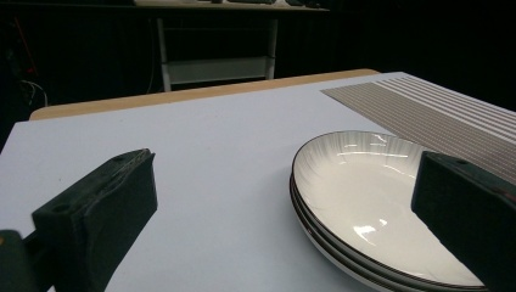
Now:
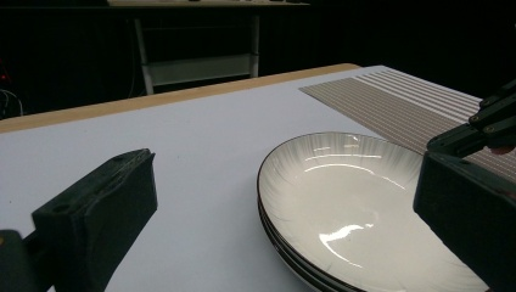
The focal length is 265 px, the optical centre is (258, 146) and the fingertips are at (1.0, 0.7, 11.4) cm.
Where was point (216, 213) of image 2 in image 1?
[247, 201]
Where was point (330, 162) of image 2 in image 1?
[357, 159]
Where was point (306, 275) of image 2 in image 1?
[338, 256]
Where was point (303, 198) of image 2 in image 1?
[333, 190]
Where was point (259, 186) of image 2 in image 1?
[294, 176]
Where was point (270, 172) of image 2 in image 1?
[302, 164]
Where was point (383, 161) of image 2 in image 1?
[409, 160]
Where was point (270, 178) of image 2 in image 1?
[302, 170]
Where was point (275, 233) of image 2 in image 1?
[312, 217]
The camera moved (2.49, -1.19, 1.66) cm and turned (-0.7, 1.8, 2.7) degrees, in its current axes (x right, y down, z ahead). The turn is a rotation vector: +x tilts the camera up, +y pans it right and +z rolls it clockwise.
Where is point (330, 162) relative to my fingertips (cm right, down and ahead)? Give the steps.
Same point in image 1: (357, 159)
Lens distortion: small
Corrected for the turn = (357, 159) rotated by (0.7, -1.8, -2.7) degrees = (348, 151)
Shift in x = 348 - 330 = 18 px
Pixels from centre = 348 - 258 = 90 px
Depth = (focal length * move right - pixels from centre * move ahead) / shift = (265 * 2.49 - 90 * 1.66) / 18 = (659.85 - 149.4) / 18 = 510.45 / 18 = 28.4 cm
Right of the camera = (x - centre x) * depth / focal length = (330 - 258) * 28.4 / 265 = 7.7 cm
Down from the camera = (y - centre y) * depth / focal length = (162 - 146) * 28.4 / 265 = 1.7 cm
From the fingertips = (right, down, depth) - fingertips = (7.7, 1.7, 28.4) - (1.0, 0.7, 11.4) = (6.7, 1.0, 17.0) cm
Is that point where the fingertips would close? no
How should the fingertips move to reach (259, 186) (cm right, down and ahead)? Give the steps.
Same point in image 1: (294, 176)
Lens distortion: small
Corrected for the turn = (294, 176) rotated by (0.7, -1.8, -2.7) degrees = (287, 171)
Shift in x = 287 - 259 = 28 px
Pixels from centre = 287 - 258 = 29 px
Depth = (focal length * move right - pixels from centre * move ahead) / shift = (265 * 2.49 - 29 * 1.66) / 28 = (659.85 - 48.14) / 28 = 611.71 / 28 = 21.8 cm
Right of the camera = (x - centre x) * depth / focal length = (259 - 258) * 21.8 / 265 = 0.1 cm
Down from the camera = (y - centre y) * depth / focal length = (186 - 146) * 21.8 / 265 = 3.3 cm
From the fingertips = (right, down, depth) - fingertips = (0.1, 3.3, 21.8) - (1.0, 0.7, 11.4) = (-0.9, 2.6, 10.4) cm
Is that point where the fingertips would close? no
